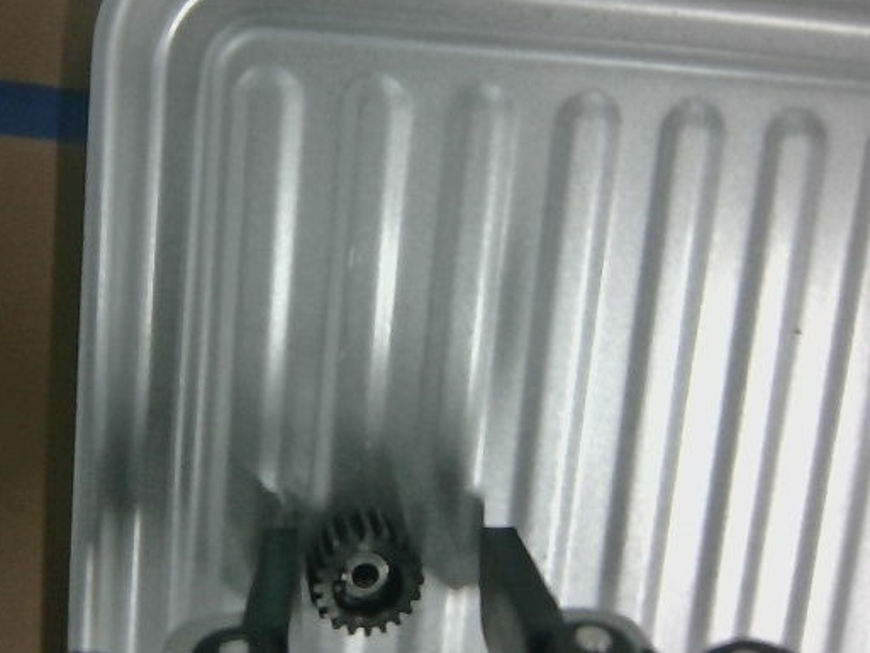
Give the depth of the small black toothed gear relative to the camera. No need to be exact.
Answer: 152 mm.
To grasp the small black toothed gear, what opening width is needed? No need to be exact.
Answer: It's about 21 mm across.
